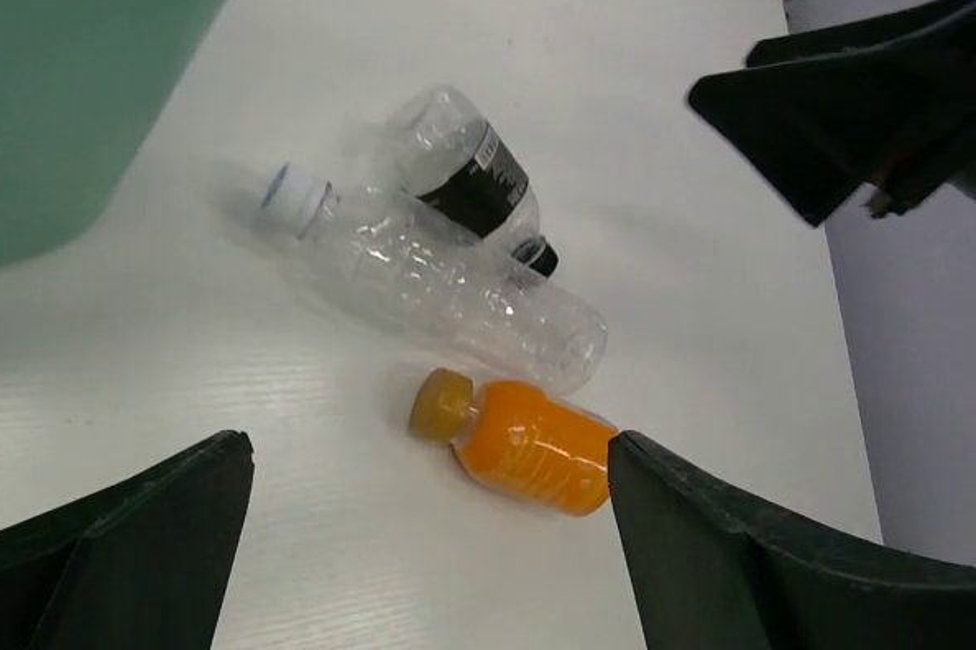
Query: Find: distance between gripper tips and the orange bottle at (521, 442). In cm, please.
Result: ~20.1 centimeters
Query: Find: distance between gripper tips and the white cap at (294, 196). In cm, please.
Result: ~19.4 centimeters
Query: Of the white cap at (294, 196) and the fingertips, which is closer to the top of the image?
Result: the white cap at (294, 196)
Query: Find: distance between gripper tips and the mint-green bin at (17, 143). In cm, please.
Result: ~13.3 centimeters
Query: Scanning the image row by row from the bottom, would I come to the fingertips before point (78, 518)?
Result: no
